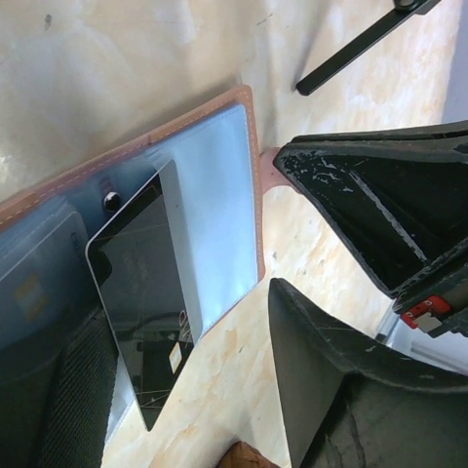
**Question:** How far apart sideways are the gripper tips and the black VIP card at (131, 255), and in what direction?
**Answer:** Left: 2.0 centimetres

